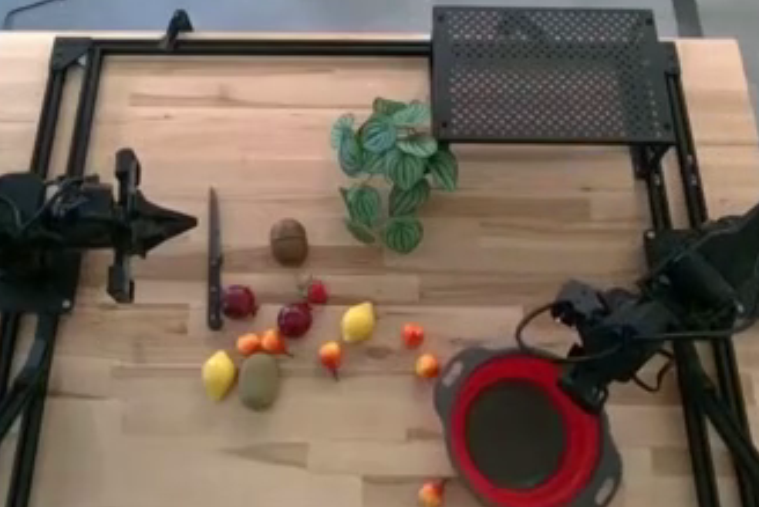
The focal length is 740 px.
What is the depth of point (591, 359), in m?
0.855
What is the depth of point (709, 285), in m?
0.725
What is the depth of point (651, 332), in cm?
71.3
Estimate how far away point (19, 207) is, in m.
0.786
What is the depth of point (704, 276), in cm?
72.7
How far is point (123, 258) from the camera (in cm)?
86.8
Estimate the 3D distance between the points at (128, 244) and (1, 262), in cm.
17.4
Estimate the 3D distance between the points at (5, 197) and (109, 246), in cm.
13.3
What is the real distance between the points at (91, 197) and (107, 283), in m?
0.100
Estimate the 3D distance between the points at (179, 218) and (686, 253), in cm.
56.3
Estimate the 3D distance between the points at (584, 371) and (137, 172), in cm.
58.9
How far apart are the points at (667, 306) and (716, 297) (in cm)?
4.7
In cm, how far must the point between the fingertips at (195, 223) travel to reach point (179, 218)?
2.0
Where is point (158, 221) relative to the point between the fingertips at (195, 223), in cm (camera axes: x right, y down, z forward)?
-4.4, -0.3, -0.2
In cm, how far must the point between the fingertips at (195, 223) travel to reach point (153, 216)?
5.0
